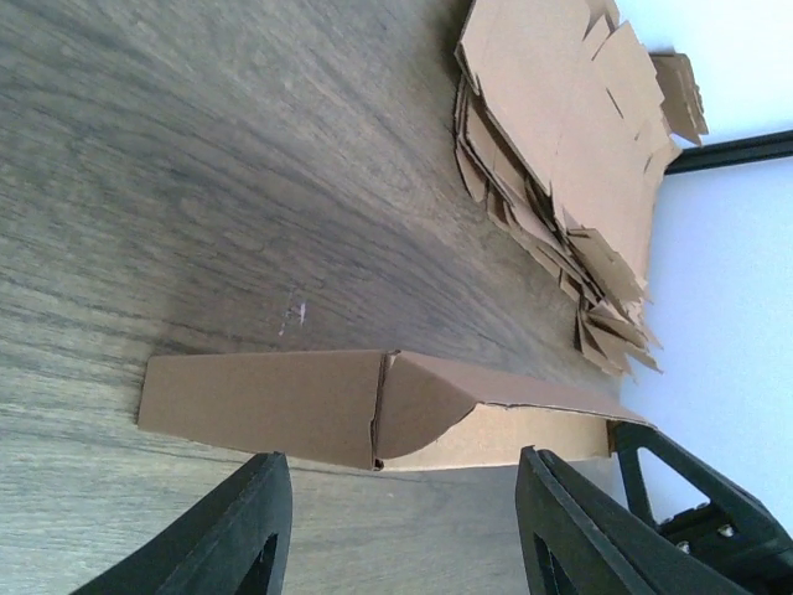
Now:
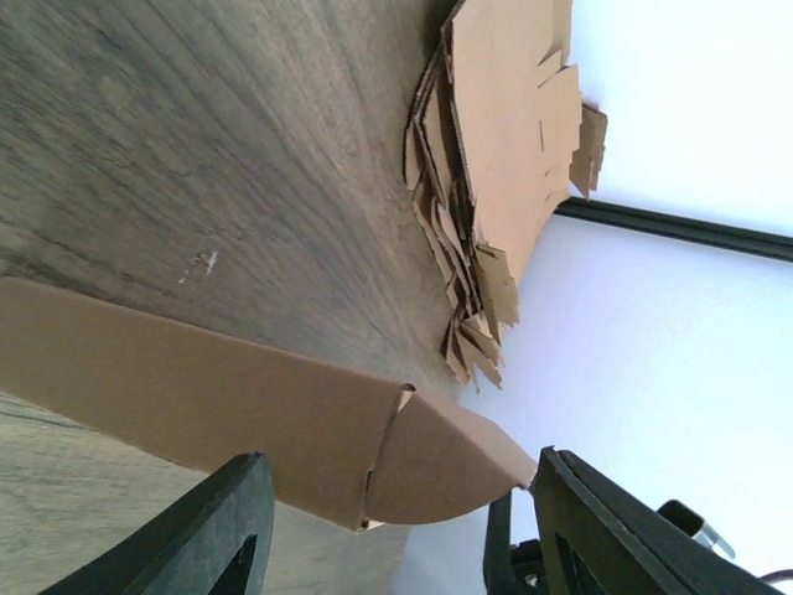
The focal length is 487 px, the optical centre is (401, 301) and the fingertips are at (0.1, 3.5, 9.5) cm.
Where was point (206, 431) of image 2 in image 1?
[268, 422]
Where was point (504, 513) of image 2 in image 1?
[638, 481]
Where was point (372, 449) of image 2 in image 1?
[371, 404]
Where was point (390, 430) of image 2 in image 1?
[383, 387]
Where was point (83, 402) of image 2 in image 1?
[204, 427]
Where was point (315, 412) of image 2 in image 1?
[329, 387]
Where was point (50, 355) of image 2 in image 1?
[181, 400]
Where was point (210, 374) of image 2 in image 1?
[267, 382]
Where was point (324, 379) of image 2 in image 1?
[334, 362]
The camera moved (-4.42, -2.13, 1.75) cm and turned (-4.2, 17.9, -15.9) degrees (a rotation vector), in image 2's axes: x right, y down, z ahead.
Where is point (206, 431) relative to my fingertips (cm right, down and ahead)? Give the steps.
Match in image 1: (268, 422)
Lens distortion: small
With the camera's turn undone = (268, 422) rotated by (4.2, -17.9, 15.9) degrees = (59, 331)
Disparity in x = 59 − 206 = -147 px
Pixels from centre = 59 − 401 = -342 px
Depth = (focal length × move right − pixels from centre × move ahead) / disparity = (487 × (-4.42) − (-342) × 1.75) / (-147) = (-2152.54 − (-598.5)) / (-147) = -1554.04 / (-147) = 10.6 cm
Right of the camera = (x − centre x) × depth / focal length = (206 − 401) × 10.6 / 487 = -4.2 cm
Down from the camera = (y − centre y) × depth / focal length = (431 − 301) × 10.6 / 487 = 2.8 cm
Offset = (right, down, depth) − fingertips = (-4.2, 2.8, 10.6) − (0.1, 3.5, 9.5) = (-4.3, -0.7, 1.1) cm
Between the fingers? maybe
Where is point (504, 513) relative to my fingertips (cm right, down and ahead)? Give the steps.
Match in image 1: (638, 481)
Lens distortion: small
With the camera's turn undone = (638, 481) rotated by (4.2, -17.9, 15.9) degrees = (422, 461)
Disparity in x = 422 − 504 = -82 px
Pixels from centre = 422 − 401 = 21 px
Depth = (focal length × move right − pixels from centre × move ahead) / disparity = (487 × (-4.42) − 21 × 1.75) / (-82) = (-2152.54 − 36.75) / (-82) = -2189.29 / (-82) = 26.7 cm
Right of the camera = (x − centre x) × depth / focal length = (504 − 401) × 26.7 / 487 = 5.6 cm
Down from the camera = (y − centre y) × depth / focal length = (513 − 301) × 26.7 / 487 = 11.6 cm
Offset = (right, down, depth) − fingertips = (5.6, 11.6, 26.7) − (0.1, 3.5, 9.5) = (5.5, 8.1, 17.2) cm
Between the fingers? no
